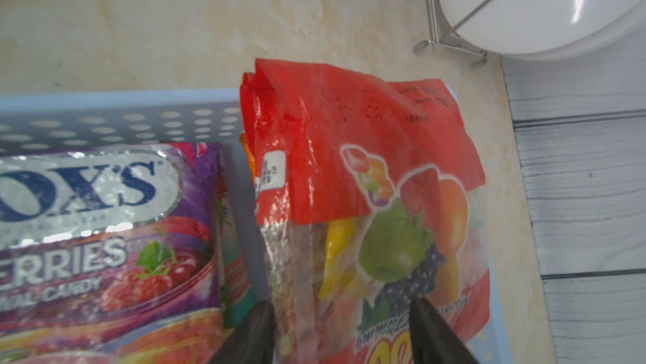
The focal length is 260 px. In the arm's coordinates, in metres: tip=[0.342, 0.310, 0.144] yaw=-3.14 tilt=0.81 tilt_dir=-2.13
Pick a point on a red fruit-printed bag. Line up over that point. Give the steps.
Red fruit-printed bag: pixel (363, 149)
Spot straight below the gripper: (345, 304)
Error right in the image ≈ 0.002 m
Error up in the image ≈ 0.052 m
Image right, in the arm's axes = (cos(yaw), sin(yaw)) = (cos(-3.14), sin(-3.14)) = (-1.000, -0.002)
Image up, in the arm's axes = (-sin(yaw), cos(yaw)) = (0.002, -1.000)
Move = error right × image right + error up × image up = 0.002 × (-1.000, -0.002) + 0.052 × (0.002, -1.000) = (-0.002, -0.052) m
New position = tip + move = (0.342, 0.310) + (-0.002, -0.052) = (0.340, 0.258) m
Length of the move = √((-0.002)² + (-0.052)²) = 0.052 m
Lined up to begin with (within 0.02 m)? 0.052 ≥ 0.02, so no
